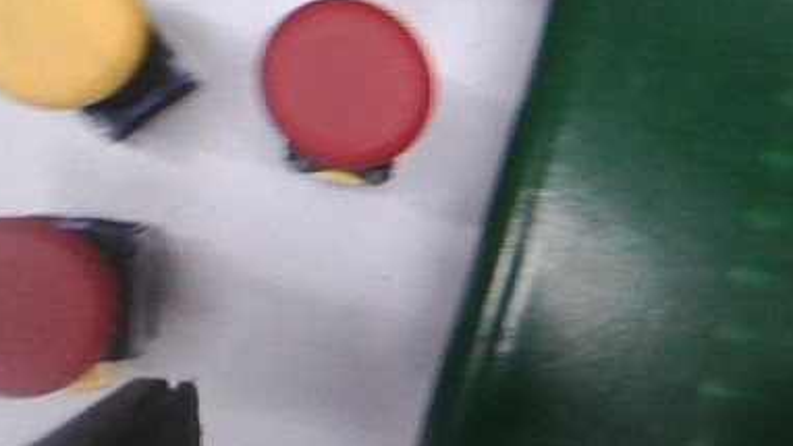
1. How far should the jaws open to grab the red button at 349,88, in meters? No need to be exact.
Probably around 0.04 m.
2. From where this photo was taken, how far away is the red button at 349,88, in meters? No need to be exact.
It's 0.22 m away.
